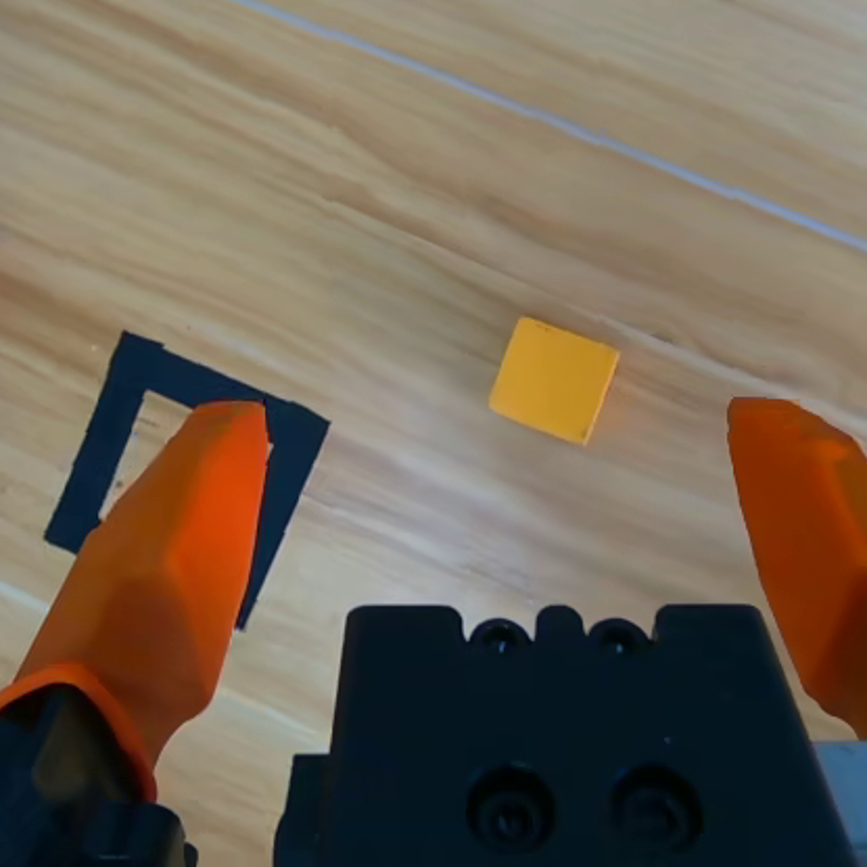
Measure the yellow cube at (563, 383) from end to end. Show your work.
True span ≈ 4.1 cm
Opposite edges: (503, 361), (604, 399)
Apparent span = √((604 − 503)² + (399 − 361)²) = 108 px
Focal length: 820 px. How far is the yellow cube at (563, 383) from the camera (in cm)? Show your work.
Depth = focal length × true span ÷ apparent span = 820 × 4.1 ÷ 108 = 31.1 cm
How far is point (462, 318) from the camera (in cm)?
35.0
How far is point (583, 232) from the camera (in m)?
0.34
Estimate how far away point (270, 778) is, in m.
0.36
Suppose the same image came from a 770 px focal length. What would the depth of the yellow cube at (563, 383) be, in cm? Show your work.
Depth = focal length × true span ÷ apparent span = 770 × 4.1 ÷ 108 = 29.2 cm
